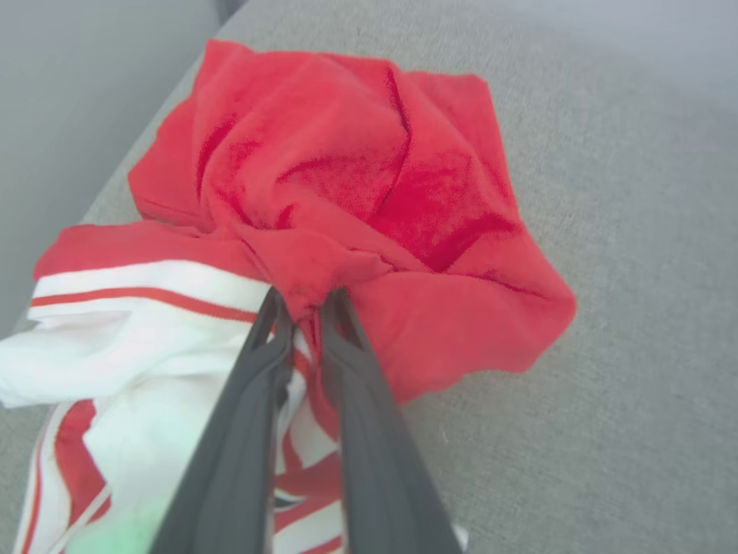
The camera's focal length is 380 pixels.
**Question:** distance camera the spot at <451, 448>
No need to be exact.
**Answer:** Roughly 18 centimeters.

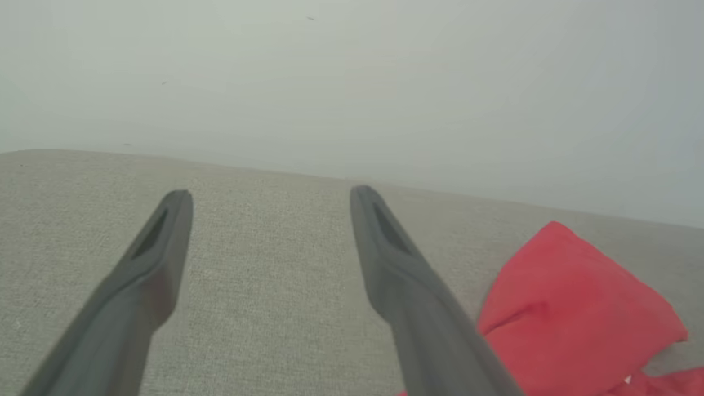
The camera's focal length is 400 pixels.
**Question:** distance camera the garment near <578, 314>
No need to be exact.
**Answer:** Roughly 28 centimeters.

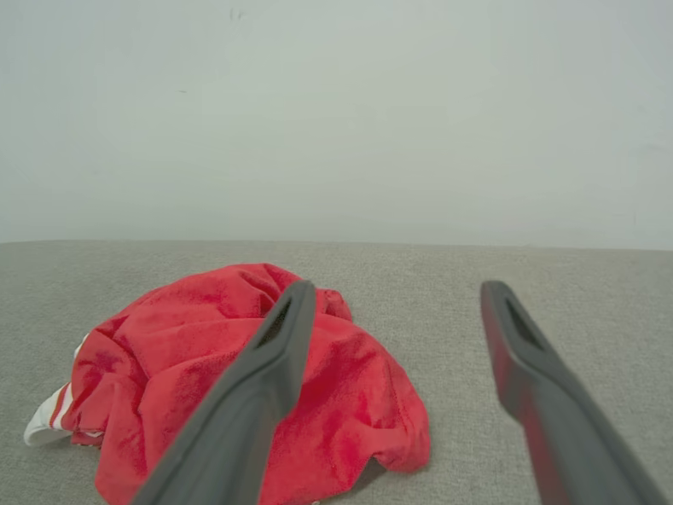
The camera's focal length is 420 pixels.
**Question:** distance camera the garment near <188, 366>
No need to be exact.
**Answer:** Roughly 22 centimeters.

